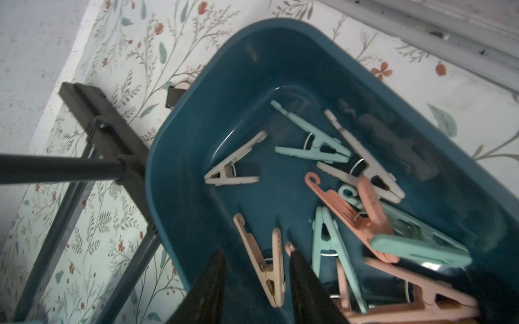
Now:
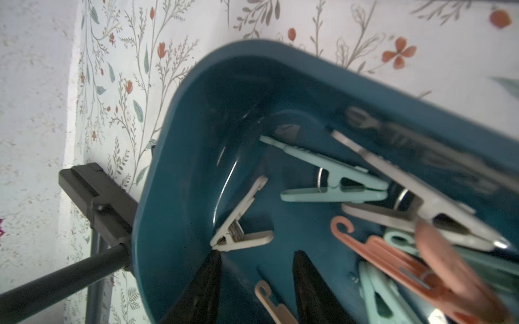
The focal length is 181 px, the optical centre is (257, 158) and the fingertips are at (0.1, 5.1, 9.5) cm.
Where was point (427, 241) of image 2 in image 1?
[363, 183]
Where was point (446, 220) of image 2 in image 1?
[378, 181]
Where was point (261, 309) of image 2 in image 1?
[235, 233]
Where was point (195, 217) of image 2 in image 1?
[194, 156]
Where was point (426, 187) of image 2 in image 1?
[372, 158]
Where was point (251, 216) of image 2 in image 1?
[244, 163]
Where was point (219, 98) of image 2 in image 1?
[255, 59]
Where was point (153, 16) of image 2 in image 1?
out of view
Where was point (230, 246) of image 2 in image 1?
[222, 181]
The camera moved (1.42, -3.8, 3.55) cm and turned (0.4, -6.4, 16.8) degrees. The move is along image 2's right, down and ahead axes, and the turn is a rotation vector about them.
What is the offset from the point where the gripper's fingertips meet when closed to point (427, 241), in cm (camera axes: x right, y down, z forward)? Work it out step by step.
In image 1: (363, 183)
Lens distortion: small
Corrected for the turn = (363, 183) rotated by (-0.4, 6.4, -16.8) degrees = (395, 149)
Shift in y = 149 - 241 = -92 px
Pixels from centre = 149 - 158 = -9 px
Depth = (focal length * move down - pixels from centre * move ahead) / shift = (181 * (-3.8) - (-9) * 3.55) / (-92) = (-687.8 - (-31.95)) / (-92) = -655.85 / (-92) = 7.1 cm
Right of the camera ≈ 6.7 cm
Down from the camera ≈ 3.1 cm
Offset = (right, down, depth) - fingertips = (6.7, 3.1, 7.1) - (0.1, 5.1, 9.5) = (6.6, -2.0, -2.4) cm
Between the fingers? no
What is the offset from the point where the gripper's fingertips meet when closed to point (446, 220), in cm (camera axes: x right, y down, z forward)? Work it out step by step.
In image 1: (378, 181)
Lens distortion: small
Corrected for the turn = (378, 181) rotated by (-0.4, 6.4, -16.8) degrees = (411, 142)
Shift in y = 142 - 220 = -78 px
Pixels from centre = 142 - 158 = -16 px
Depth = (focal length * move down - pixels from centre * move ahead) / shift = (181 * (-3.8) - (-16) * 3.55) / (-78) = (-687.8 - (-56.8)) / (-78) = -631 / (-78) = 8.1 cm
Right of the camera ≈ 8.5 cm
Down from the camera ≈ 2.6 cm
Offset = (right, down, depth) - fingertips = (8.5, 2.6, 8.1) - (0.1, 5.1, 9.5) = (8.4, -2.5, -1.4) cm
Between the fingers? no
